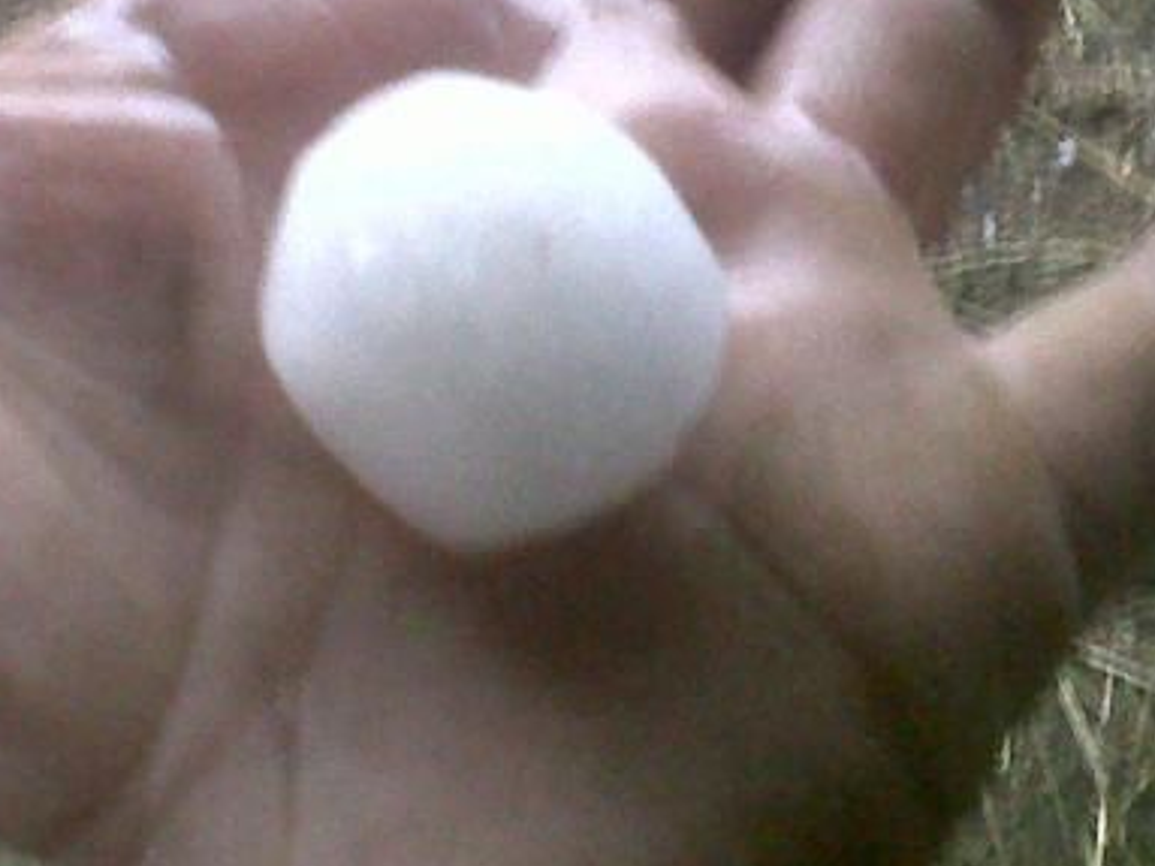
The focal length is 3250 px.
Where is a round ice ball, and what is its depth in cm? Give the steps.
Position in the image: (490, 309)
Edges: (339, 122), (634, 490)
Size in pixels = sqrt((634 - 339)**2 + (490 - 122)**2) = 472 px
Real size ~ 4.4 cm
Depth = focal length * real size / size in pixels = 3250 * 4.4 / 472 = 30.3 cm
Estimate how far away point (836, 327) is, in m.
0.320
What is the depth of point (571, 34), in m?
0.344
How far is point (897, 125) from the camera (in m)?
0.344
